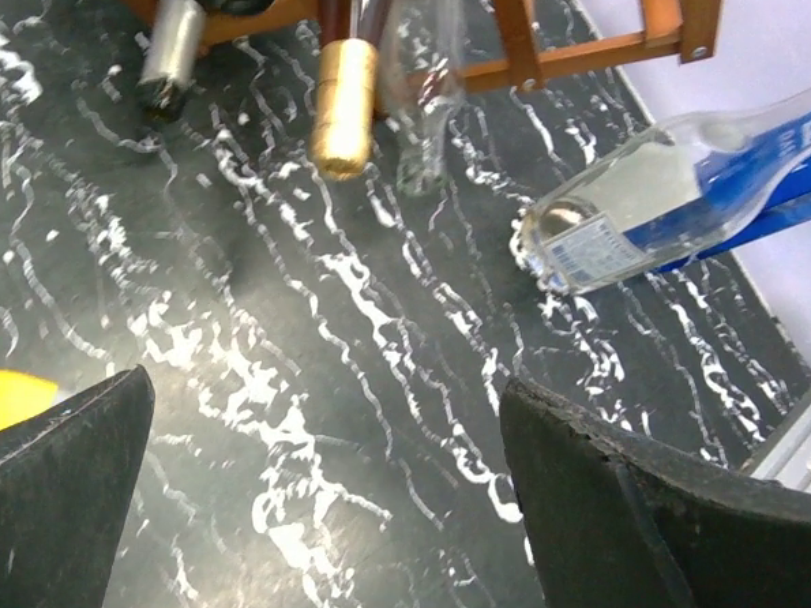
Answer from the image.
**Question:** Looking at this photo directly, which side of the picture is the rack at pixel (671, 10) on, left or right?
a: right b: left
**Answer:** a

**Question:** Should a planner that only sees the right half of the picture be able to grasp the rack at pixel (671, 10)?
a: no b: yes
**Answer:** b

